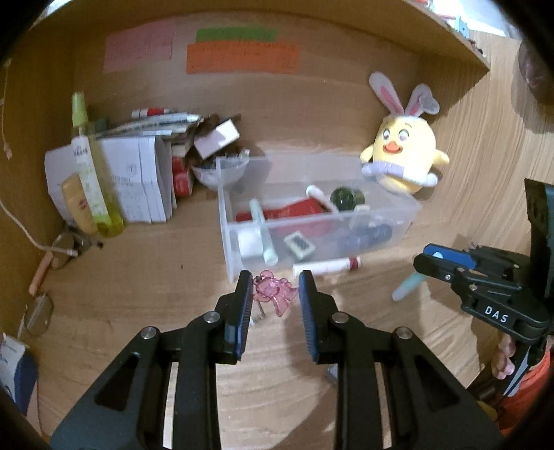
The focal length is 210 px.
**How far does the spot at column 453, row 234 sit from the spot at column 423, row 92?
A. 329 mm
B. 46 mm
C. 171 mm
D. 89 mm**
A

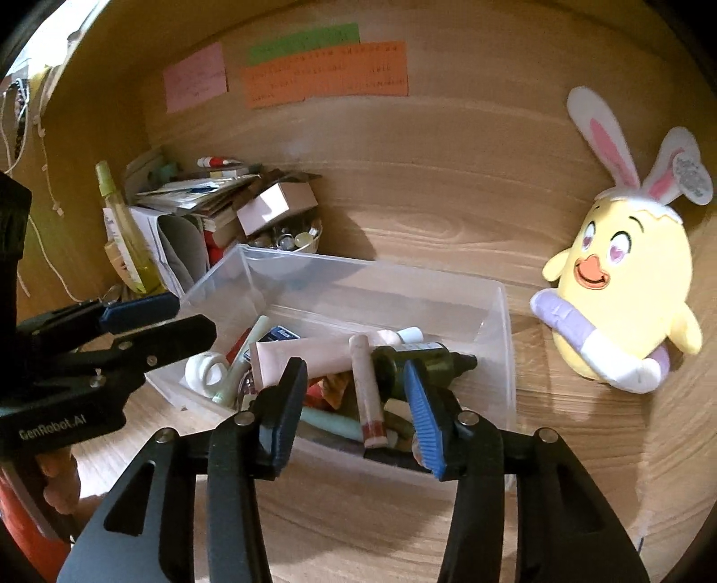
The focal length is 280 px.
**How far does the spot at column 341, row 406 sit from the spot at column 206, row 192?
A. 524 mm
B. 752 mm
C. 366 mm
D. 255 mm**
D

